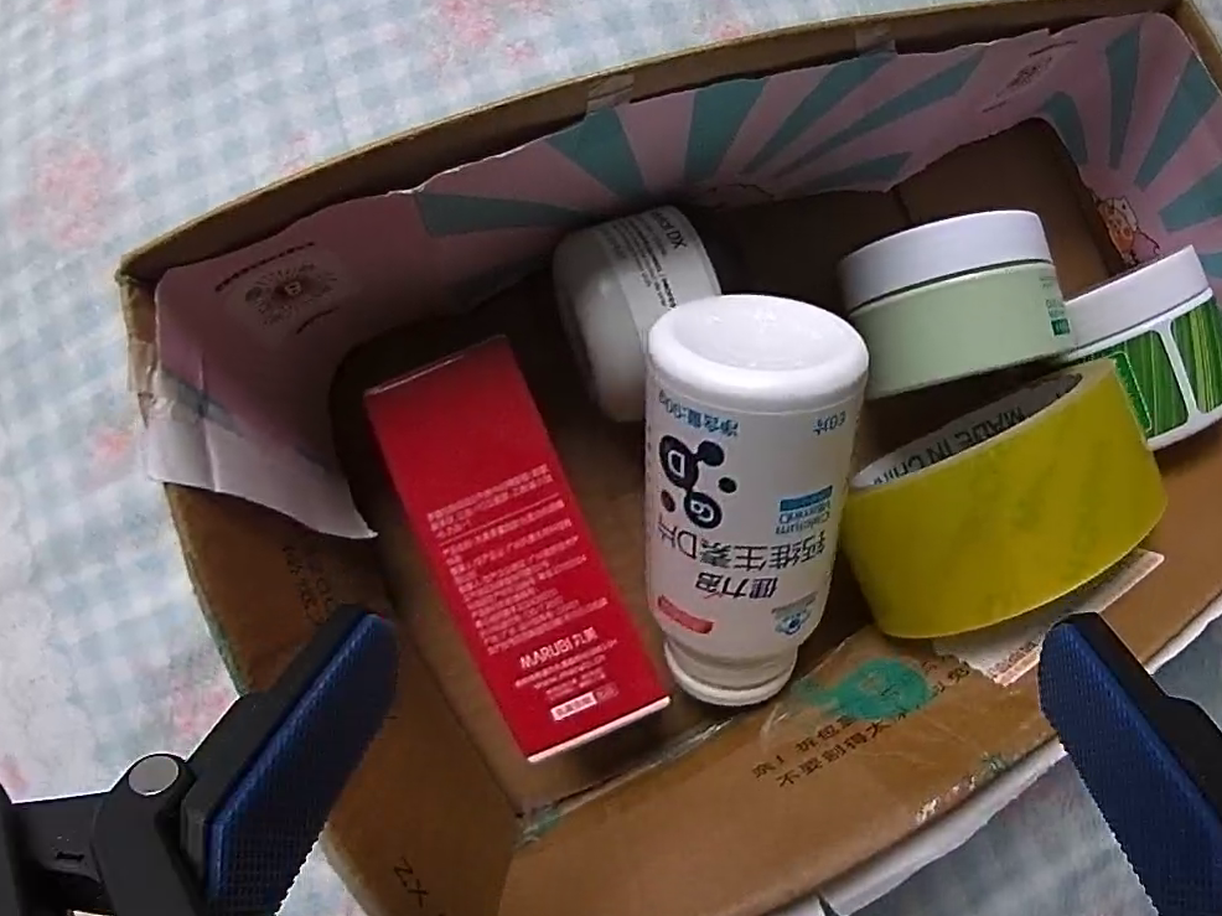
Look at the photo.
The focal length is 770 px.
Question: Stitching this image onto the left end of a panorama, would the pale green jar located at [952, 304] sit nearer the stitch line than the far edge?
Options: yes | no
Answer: yes

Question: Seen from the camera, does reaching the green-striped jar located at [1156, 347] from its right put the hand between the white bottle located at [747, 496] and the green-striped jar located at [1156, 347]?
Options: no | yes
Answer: no

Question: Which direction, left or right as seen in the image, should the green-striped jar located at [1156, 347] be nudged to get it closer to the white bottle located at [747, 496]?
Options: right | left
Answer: left

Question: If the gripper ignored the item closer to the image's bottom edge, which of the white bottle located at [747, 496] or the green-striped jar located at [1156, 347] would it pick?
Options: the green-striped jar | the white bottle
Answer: the green-striped jar

